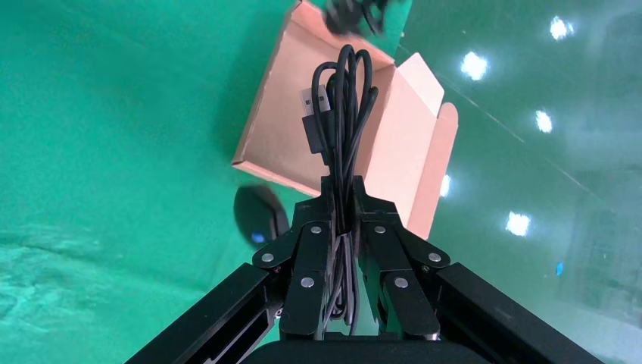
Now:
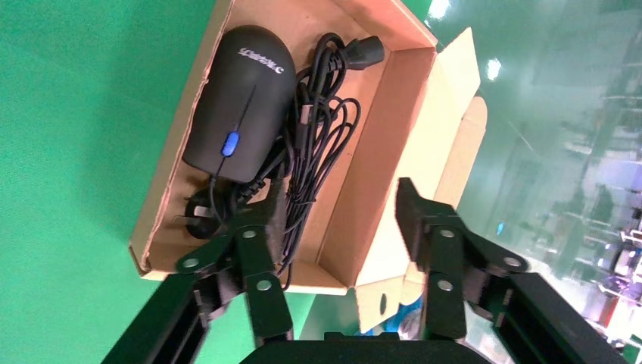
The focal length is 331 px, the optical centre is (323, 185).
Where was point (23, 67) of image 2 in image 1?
[194, 62]
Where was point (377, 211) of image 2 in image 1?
[365, 154]
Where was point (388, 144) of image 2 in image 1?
[372, 115]
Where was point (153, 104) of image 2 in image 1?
[241, 81]
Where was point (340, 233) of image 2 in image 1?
hidden
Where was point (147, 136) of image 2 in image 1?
[238, 97]
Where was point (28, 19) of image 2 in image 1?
[198, 43]
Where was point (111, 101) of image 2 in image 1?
[224, 79]
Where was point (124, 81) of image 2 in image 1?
[230, 70]
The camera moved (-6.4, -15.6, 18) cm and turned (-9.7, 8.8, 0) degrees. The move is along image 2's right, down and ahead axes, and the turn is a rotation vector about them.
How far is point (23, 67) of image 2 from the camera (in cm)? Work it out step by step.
In image 1: (194, 62)
Lens distortion: small
Corrected for the turn = (194, 62) rotated by (9.7, -8.8, 0) degrees = (116, -20)
Parallax in x = 116 - 23 = 93 px
Pixels from centre = 116 - 323 = -207 px
Depth = (focal length × move right - pixels from centre × move ahead) / parallax = (331 × (-6.4) - (-207) × 18) / 93 = (-2118.4 - (-3726)) / 93 = 1607.6 / 93 = 17.3 cm
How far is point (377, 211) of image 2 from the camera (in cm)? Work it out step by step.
In image 1: (365, 154)
Lens distortion: small
Corrected for the turn = (365, 154) rotated by (9.7, -8.8, 0) degrees = (314, 96)
Parallax in y = 96 - 211 = -115 px
Pixels from centre = 96 - 185 = -89 px
Depth = (focal length × move down - pixels from centre × move ahead) / parallax = (331 × (-15.6) - (-89) × 18) / (-115) = (-5163.6 - (-1602)) / (-115) = -3561.6 / (-115) = 31.0 cm
